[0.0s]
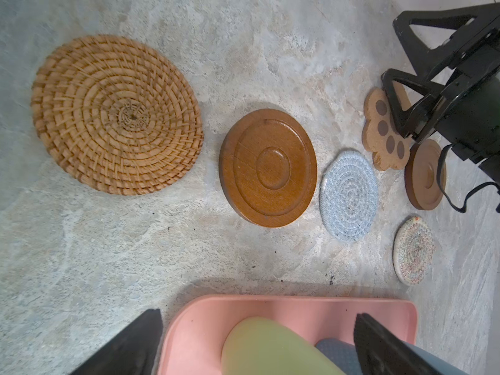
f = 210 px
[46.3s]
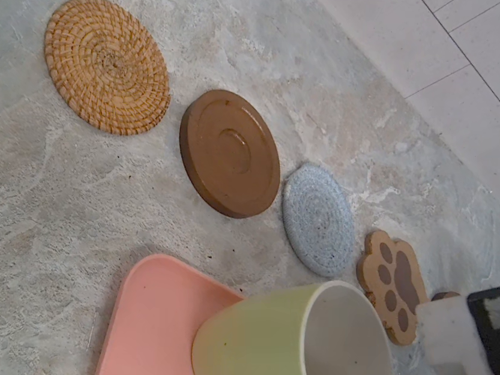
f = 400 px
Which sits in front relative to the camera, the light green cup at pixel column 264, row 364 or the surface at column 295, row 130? The light green cup at pixel column 264, row 364, I think.
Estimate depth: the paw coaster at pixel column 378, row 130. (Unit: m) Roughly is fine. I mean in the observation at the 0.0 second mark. 0.29 m from the camera.
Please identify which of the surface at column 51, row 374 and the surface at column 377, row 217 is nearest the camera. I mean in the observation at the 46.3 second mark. The closer one is the surface at column 51, row 374.
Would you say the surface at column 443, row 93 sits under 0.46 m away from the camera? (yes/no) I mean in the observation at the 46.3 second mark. no
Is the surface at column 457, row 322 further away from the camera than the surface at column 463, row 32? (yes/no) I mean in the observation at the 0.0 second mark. yes
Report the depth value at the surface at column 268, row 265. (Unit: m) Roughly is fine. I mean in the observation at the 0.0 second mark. 0.22 m, roughly.
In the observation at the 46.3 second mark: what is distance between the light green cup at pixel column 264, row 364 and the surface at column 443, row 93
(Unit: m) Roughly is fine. Straight line: 0.59 m.
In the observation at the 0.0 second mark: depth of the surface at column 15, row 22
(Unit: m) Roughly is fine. Estimated at 0.14 m.
